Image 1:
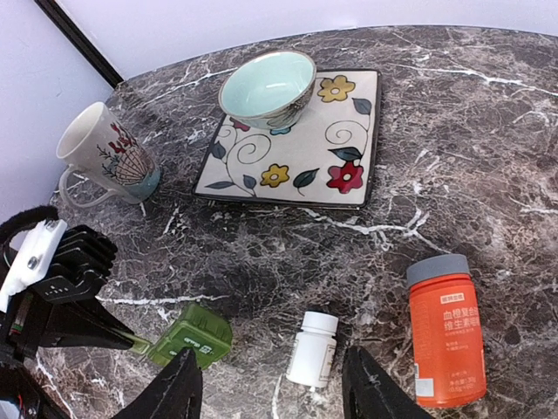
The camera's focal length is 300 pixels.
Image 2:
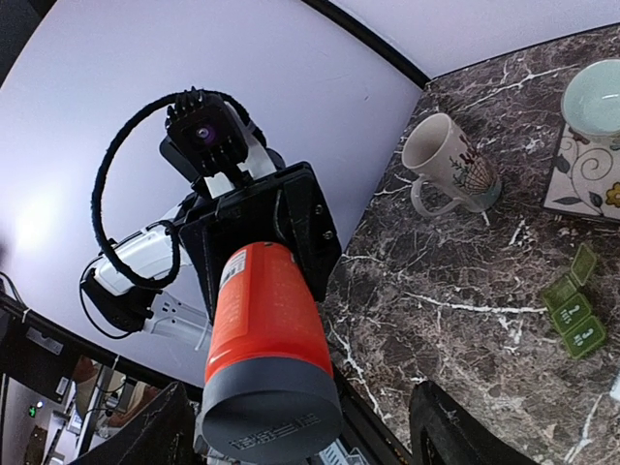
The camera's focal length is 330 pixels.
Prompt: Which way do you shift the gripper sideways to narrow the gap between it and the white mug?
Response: right

